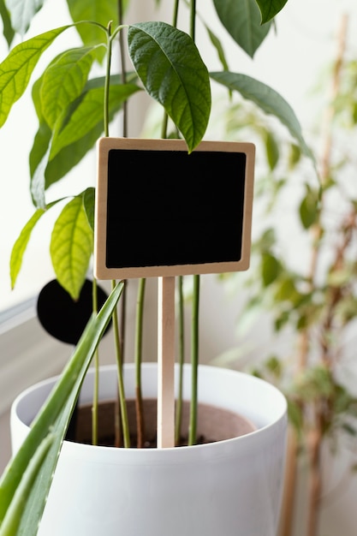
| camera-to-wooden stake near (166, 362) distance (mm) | 630 |
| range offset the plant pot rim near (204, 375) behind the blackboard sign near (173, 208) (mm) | 142 |
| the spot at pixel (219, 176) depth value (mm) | 634 |
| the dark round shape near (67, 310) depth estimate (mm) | 738 |
